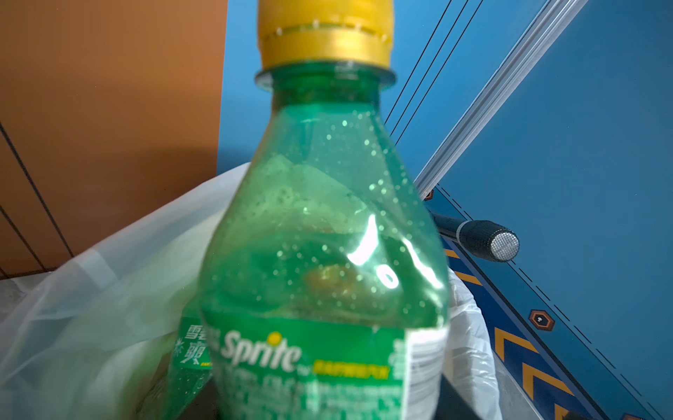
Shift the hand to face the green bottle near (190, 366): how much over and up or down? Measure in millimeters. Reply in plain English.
Needs 100 mm to the left and 88 mm down to point at the green bottle near (190, 366).
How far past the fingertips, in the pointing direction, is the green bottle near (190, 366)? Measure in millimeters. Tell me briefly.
45 mm more.
